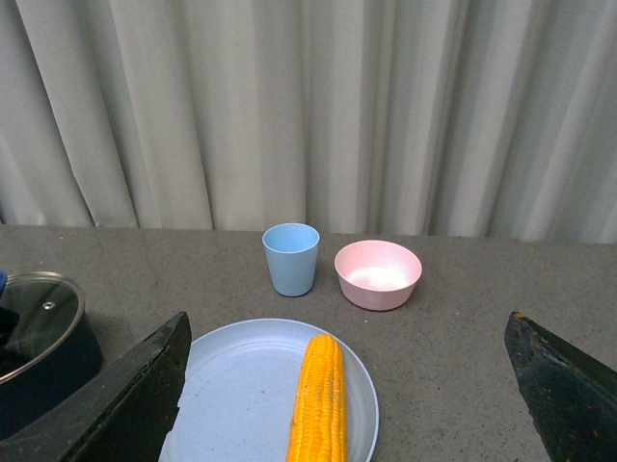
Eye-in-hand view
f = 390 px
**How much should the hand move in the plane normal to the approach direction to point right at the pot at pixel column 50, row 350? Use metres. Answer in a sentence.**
The in-plane displacement from the gripper axis to the pot at pixel column 50, row 350 amounts to 0.252 m left and 0.203 m down.

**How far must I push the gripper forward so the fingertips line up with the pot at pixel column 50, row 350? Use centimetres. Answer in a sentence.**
Only counting the approach direction, the pot at pixel column 50, row 350 is forward of the fingertip plane by 17.8 cm.

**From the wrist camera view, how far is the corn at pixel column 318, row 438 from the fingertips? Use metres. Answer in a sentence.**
From the fingertips, the distance to the corn at pixel column 318, row 438 comes to 0.255 m.

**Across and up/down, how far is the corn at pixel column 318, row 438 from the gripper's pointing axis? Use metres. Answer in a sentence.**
The in-plane displacement from the gripper axis to the corn at pixel column 318, row 438 amounts to 0.001 m left and 0.229 m down.

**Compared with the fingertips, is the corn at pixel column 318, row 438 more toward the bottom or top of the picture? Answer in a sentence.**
The corn at pixel column 318, row 438 is closer to the bottom edge than the fingertips.

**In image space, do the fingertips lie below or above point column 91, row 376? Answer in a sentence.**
The fingertips appear above point column 91, row 376 in the frame.

